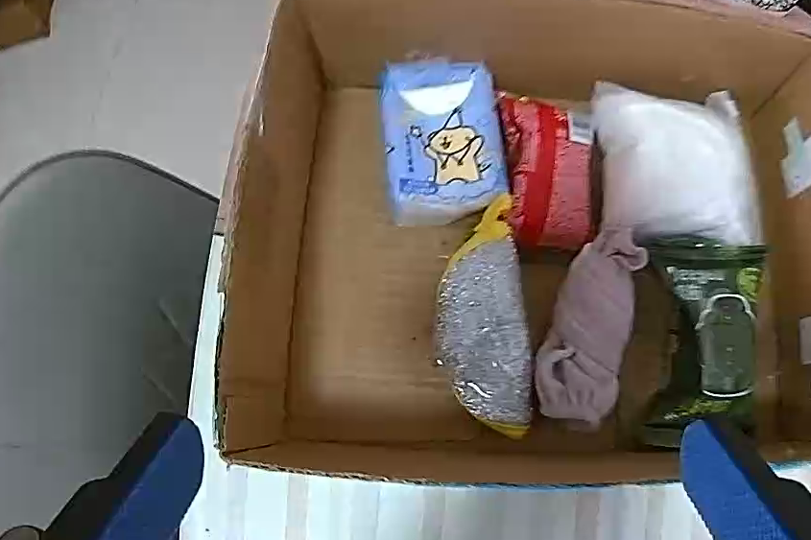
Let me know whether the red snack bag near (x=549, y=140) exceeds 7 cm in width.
no
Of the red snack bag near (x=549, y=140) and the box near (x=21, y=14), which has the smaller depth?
the red snack bag
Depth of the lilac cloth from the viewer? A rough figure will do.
roughly 31 cm
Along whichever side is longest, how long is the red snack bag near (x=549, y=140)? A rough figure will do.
roughly 9 cm
